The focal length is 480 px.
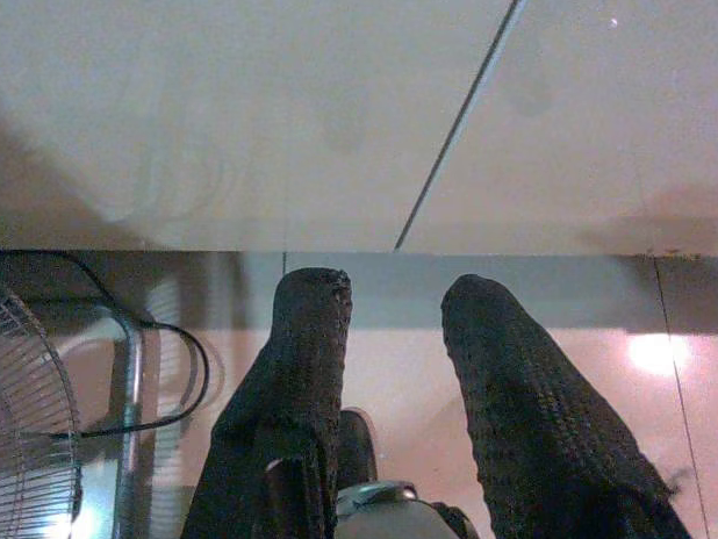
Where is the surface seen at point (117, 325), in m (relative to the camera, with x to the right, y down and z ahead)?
(-0.324, 0.076, 0.630)

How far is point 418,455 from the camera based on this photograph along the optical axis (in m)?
0.635

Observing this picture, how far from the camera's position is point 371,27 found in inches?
9.15

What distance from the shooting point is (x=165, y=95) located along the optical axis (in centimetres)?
28.2

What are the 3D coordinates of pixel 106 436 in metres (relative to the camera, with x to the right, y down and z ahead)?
(-0.325, 0.215, 0.600)

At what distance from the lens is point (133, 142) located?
334 mm

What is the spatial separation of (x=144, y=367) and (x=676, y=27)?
0.649 m

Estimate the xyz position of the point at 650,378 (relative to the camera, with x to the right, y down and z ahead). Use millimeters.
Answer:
(430, 161, 689)

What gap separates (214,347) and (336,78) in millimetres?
471

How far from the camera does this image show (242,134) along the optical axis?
12.83 inches

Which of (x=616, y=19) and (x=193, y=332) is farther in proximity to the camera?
(x=193, y=332)

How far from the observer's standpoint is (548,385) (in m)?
0.066

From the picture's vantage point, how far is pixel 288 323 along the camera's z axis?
0.265ft

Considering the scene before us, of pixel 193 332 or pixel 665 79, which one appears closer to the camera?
pixel 665 79

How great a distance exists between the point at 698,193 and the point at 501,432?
46.0cm

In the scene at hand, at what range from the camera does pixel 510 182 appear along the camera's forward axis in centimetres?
39.8

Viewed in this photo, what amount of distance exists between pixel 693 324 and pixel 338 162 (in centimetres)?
64.5

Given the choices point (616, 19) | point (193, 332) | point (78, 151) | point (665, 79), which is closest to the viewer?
point (616, 19)

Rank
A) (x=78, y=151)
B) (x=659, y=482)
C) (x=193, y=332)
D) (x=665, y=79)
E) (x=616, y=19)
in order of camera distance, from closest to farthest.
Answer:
(x=659, y=482) → (x=616, y=19) → (x=665, y=79) → (x=78, y=151) → (x=193, y=332)

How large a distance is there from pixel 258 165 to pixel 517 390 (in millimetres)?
334

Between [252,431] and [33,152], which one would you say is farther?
[33,152]

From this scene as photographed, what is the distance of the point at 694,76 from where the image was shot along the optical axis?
264 millimetres

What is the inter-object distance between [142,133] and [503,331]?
0.317 m
